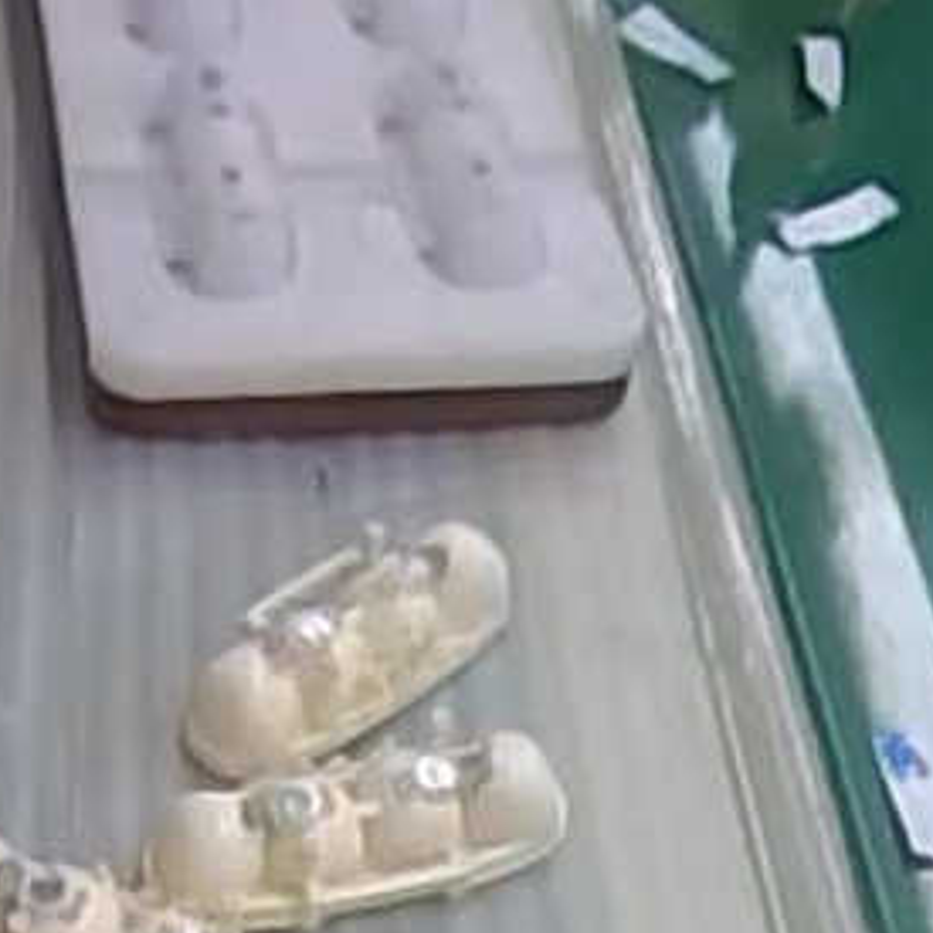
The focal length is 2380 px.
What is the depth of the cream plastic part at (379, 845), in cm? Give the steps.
Edges: (142, 882), (564, 790)
Real size ≈ 6.4 cm
Size in pixels = √((564 - 142)² + (882 - 790)²) = 432 px
Depth = focal length × real size / size in pixels = 2380 × 6.4 / 432 = 35.3 cm
